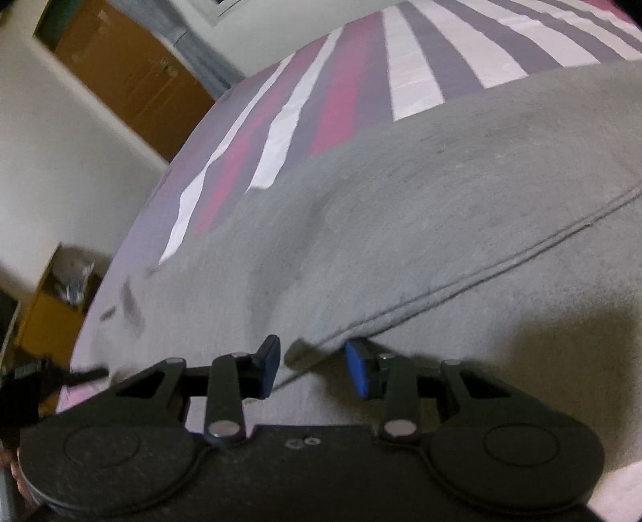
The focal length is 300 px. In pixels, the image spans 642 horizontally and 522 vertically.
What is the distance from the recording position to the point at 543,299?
101 mm

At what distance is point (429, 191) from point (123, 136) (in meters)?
2.74

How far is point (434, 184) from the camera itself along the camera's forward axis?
160 mm

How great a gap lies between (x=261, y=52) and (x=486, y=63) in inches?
68.07

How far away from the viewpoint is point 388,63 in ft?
1.23

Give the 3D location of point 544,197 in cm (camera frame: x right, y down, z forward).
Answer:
(12.1, -4.0, 11.6)

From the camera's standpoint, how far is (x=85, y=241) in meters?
1.69

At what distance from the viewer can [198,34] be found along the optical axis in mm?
1329

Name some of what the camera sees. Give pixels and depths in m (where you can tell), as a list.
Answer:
- yellow shelf (52, 305)
- wooden door (128, 72): 1.521 m
- pants (421, 225): 0.152 m

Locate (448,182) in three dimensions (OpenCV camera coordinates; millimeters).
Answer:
(80, -53, 154)

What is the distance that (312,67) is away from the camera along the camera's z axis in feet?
1.94

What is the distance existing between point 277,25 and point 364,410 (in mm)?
1931

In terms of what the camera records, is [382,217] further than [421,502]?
Yes

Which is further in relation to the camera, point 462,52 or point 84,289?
point 84,289

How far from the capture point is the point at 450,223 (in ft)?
0.47

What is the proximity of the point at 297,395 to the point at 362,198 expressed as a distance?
127 millimetres

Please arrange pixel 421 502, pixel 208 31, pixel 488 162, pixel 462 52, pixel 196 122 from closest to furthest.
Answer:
pixel 421 502, pixel 488 162, pixel 462 52, pixel 208 31, pixel 196 122

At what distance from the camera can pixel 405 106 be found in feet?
0.90
